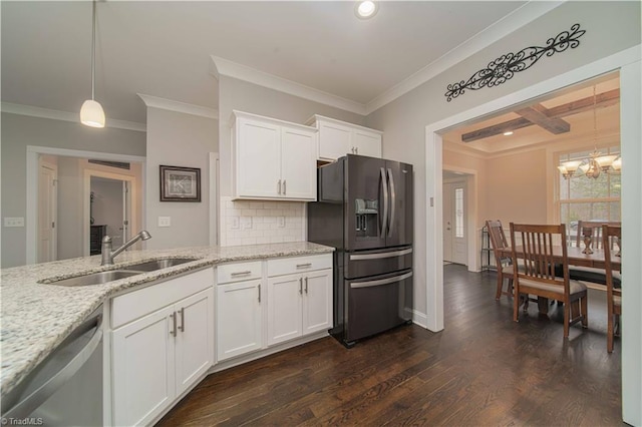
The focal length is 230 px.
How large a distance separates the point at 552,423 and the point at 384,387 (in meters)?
0.95

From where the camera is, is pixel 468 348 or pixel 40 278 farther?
pixel 468 348

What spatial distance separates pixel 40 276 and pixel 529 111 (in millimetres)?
4911

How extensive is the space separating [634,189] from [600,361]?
1.56m

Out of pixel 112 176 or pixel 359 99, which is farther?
pixel 112 176

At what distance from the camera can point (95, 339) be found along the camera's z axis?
3.29ft

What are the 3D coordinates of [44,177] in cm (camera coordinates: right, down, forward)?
(-435, -56, 370)

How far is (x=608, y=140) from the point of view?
376cm

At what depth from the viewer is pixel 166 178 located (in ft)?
10.4

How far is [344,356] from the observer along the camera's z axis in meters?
2.04

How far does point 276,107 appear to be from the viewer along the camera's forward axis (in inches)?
107

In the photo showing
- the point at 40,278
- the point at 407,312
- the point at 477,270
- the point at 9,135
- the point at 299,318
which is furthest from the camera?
the point at 477,270

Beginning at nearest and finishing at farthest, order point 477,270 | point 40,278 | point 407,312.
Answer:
point 40,278 < point 407,312 < point 477,270

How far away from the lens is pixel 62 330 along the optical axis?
2.21 ft

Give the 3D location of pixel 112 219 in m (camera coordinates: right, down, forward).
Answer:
(-5.89, 0.16, 6.64)

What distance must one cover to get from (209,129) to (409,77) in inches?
110

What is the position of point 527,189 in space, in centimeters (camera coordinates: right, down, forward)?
(414, -47, 472)

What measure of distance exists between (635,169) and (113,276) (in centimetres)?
321

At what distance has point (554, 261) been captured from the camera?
2.53m

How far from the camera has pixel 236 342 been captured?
1.87m

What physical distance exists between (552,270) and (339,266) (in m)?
2.26

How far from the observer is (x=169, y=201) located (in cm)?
321

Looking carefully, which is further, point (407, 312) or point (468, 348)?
point (407, 312)
